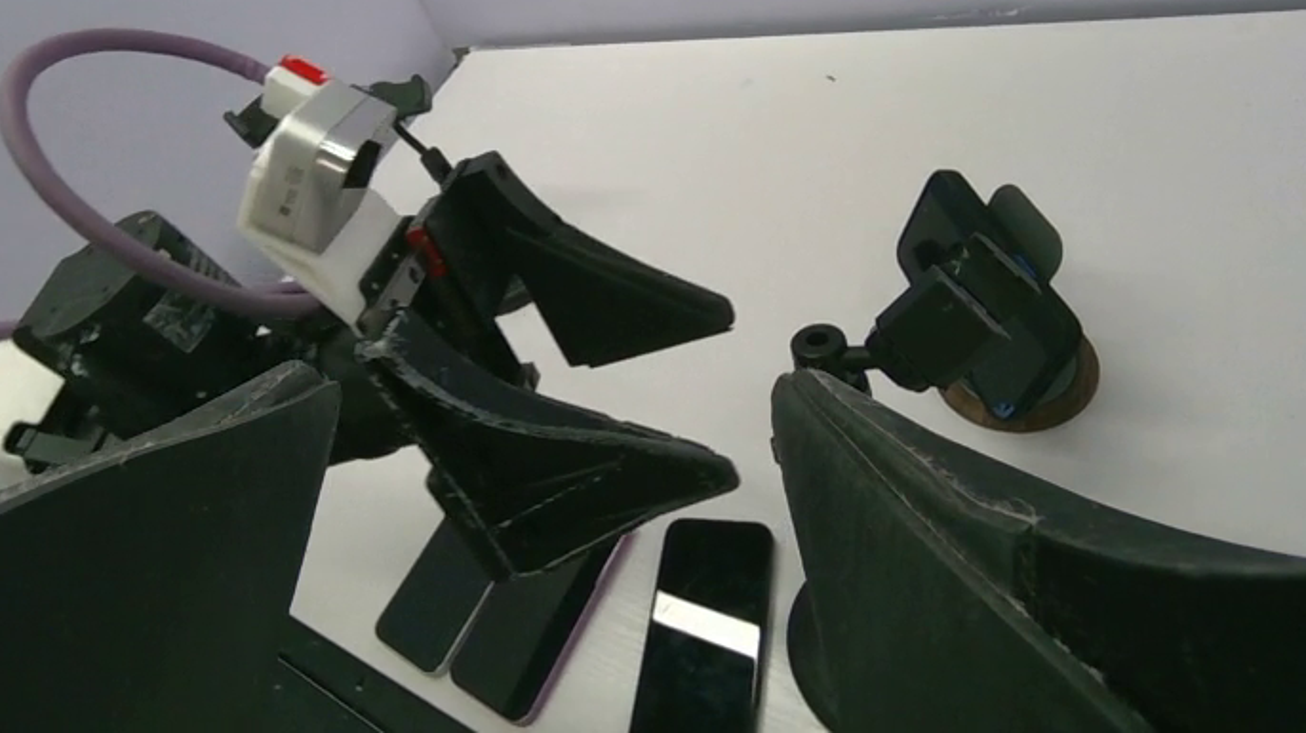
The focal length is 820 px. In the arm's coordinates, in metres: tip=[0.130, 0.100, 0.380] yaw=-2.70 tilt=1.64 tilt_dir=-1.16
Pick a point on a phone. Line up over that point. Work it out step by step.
Phone: pixel (714, 585)
Going straight down, the gripper lands: below the image
Offset right in the image ≈ -0.067 m
Offset up in the image ≈ 0.121 m
Image right, in the arm's axes = (cos(yaw), sin(yaw)) = (cos(-2.70), sin(-2.70)) = (-0.904, -0.427)
Image up, in the arm's axes = (-sin(yaw), cos(yaw)) = (0.427, -0.904)
Move = offset right × image right + offset up × image up = -0.067 × (-0.904, -0.427) + 0.121 × (0.427, -0.904) = (0.112, -0.081) m
New position = tip + move = (0.130, 0.100) + (0.112, -0.081) = (0.242, 0.019) m
Distance to move = √(0.112² + (-0.081)²) = 0.138 m
Lined up already (within 0.02 m)? 0.138 ≥ 0.02, so no
